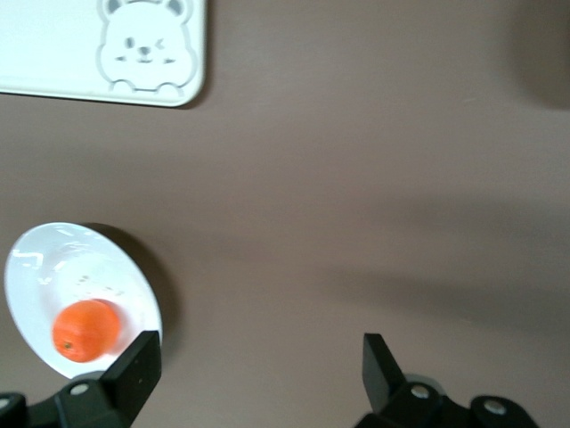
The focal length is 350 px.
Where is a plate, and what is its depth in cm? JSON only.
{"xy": [62, 263], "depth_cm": 45.1}
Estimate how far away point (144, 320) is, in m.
0.437
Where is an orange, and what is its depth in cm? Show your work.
Pixel: (85, 329)
Endpoints: (72, 304), (98, 356)
Size in pixels = √((98 − 72)² + (356 − 304)²) = 58 px
Actual size ≈ 7.1 cm
Depth = focal length × actual size / size in pixels = 350 × 7.1 / 58 = 42.8 cm
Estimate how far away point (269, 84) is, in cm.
34.0
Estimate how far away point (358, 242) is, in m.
0.357
